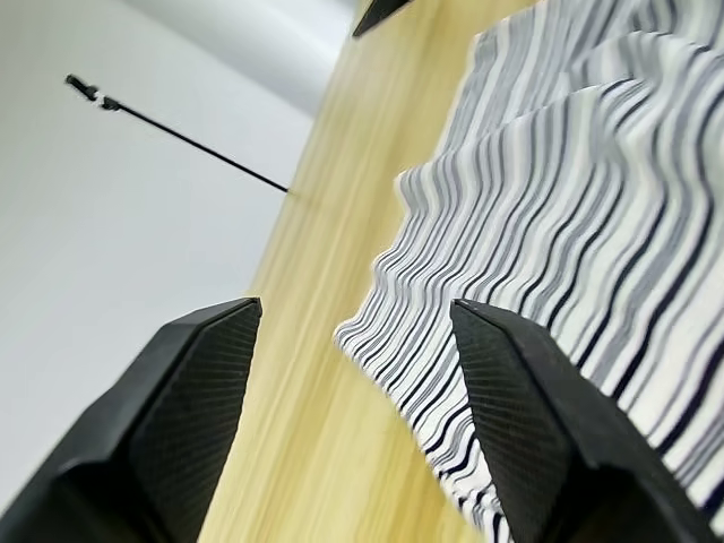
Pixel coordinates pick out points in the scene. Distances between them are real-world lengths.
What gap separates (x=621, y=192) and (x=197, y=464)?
188 mm

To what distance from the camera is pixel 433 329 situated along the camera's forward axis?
0.23 meters

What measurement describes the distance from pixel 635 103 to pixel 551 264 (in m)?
0.08

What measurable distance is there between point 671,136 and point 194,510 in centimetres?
20.7

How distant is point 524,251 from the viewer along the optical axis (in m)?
0.19

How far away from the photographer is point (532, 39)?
0.834 ft

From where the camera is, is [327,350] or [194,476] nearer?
[194,476]

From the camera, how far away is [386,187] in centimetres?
39.1

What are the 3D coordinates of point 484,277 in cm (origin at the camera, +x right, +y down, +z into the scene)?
(7.3, -0.7, 20.7)

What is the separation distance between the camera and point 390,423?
9.11 inches

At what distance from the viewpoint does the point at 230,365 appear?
8.0cm

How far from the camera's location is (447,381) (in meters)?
0.20

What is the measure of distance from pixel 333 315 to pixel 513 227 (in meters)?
0.23

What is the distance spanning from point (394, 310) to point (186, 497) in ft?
0.74

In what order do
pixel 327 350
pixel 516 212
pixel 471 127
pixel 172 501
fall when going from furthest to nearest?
pixel 327 350 → pixel 471 127 → pixel 516 212 → pixel 172 501

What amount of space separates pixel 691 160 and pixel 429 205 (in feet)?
0.58

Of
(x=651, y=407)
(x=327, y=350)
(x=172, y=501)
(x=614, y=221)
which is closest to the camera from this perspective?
(x=172, y=501)

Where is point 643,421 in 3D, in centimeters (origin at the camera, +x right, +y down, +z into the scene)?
(9.4, 4.5, 11.6)

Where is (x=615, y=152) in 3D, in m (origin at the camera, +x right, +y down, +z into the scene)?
(0.120, -0.066, 0.163)

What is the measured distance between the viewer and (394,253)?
12.31 inches

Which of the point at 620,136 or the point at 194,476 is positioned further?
the point at 620,136

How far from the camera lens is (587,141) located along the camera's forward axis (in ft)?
0.59
